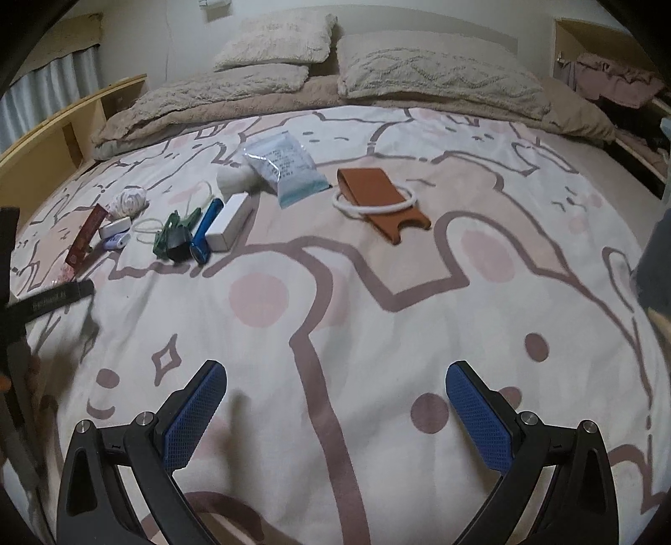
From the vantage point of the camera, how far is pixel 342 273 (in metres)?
0.176

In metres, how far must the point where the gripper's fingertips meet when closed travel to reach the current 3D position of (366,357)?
0.015

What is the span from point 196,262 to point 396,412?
0.188 meters

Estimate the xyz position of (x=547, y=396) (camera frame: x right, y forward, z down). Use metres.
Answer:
(0.118, 0.101, 0.061)

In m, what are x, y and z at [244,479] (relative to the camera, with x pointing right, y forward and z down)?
(-0.043, 0.091, 0.088)

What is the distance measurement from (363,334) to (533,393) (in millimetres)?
107

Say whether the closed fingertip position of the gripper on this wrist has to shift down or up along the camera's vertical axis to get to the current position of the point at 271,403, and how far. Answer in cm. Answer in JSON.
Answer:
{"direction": "down", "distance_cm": 2.0}

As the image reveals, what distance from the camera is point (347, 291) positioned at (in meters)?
0.165

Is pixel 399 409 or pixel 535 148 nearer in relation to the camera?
pixel 399 409

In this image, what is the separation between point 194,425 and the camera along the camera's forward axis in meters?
0.074

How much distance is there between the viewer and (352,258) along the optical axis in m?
0.187

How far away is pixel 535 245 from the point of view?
182mm

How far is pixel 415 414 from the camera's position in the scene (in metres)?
0.111

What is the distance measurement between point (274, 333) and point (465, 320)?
114 millimetres

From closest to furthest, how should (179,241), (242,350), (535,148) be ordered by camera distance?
(242,350) < (179,241) < (535,148)

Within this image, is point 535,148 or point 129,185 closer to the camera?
point 535,148

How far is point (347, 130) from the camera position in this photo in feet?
1.275

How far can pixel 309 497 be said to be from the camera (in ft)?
0.282

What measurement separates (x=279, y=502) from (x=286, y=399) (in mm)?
53

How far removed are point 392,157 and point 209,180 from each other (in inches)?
9.67

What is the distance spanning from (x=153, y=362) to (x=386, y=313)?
6.02 inches

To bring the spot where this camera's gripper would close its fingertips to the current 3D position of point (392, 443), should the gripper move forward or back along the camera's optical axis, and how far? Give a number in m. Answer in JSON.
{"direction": "back", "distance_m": 0.027}

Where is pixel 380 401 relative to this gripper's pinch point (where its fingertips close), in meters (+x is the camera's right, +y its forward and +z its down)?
(0.020, -0.012, 0.019)

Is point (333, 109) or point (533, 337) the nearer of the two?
point (533, 337)

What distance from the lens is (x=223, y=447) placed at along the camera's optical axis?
10.1 cm

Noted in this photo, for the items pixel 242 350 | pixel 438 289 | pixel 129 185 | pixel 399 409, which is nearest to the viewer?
pixel 399 409

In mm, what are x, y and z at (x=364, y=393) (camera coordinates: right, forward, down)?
(13, 121, 51)
